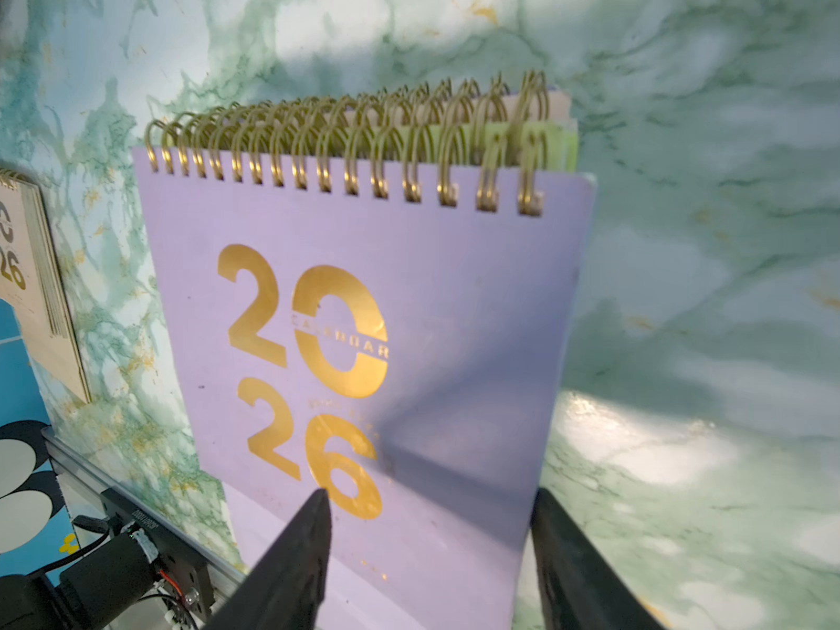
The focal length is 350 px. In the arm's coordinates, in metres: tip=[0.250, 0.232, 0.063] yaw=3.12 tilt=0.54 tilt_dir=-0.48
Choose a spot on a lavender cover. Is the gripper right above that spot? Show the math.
Lavender cover: pixel (469, 276)
Spot straight below the gripper: (429, 498)
Offset right in the image ≈ 0.011 m
Offset up in the image ≈ 0.060 m
Image right, in the arm's axes = (cos(yaw), sin(yaw)) = (cos(3.12), sin(3.12)) = (-1.000, 0.022)
Image up, in the arm's axes = (-sin(yaw), cos(yaw)) = (-0.022, -1.000)
Move = offset right × image right + offset up × image up = 0.011 × (-1.000, 0.022) + 0.060 × (-0.022, -1.000) = (-0.012, -0.060) m
New position = tip + move = (0.250, 0.232) + (-0.012, -0.060) = (0.238, 0.172) m
Length of the move = √((-0.012)² + (-0.060)²) = 0.061 m
Lined up (within 0.02 m)? 0.061 ≥ 0.02, so no
